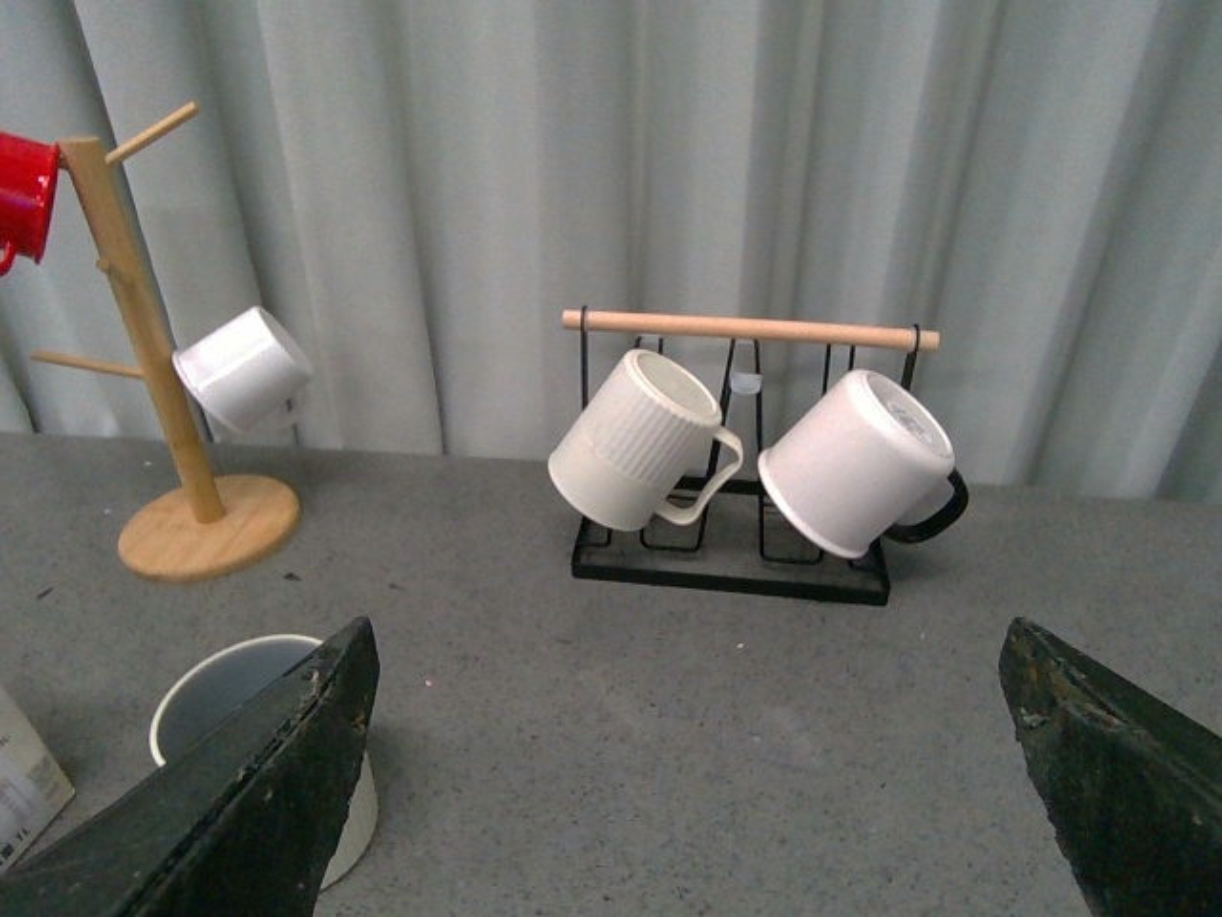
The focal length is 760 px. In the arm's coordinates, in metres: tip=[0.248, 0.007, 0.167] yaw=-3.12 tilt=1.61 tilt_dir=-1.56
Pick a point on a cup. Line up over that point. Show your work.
Cup: pixel (652, 425)
Where the gripper would land: below the picture
Offset right in the picture ≈ 0.012 m
Offset up in the picture ≈ 0.344 m
Picture right, in the arm's axes = (cos(yaw), sin(yaw)) = (cos(-3.12), sin(-3.12)) = (-1.000, -0.022)
Picture up, in the arm's axes = (-sin(yaw), cos(yaw)) = (0.022, -1.000)
Move = offset right × picture right + offset up × picture up = 0.012 × (-1.000, -0.022) + 0.344 × (0.022, -1.000) = (-0.004, -0.344) m
Goal = tip + move = (0.248, 0.007) + (-0.004, -0.344) = (0.244, -0.337) m
Distance to move = √((-0.004)² + (-0.344)²) = 0.344 m
Lined up before moving (within 0.02 m)? 0.344 ≥ 0.02, so no
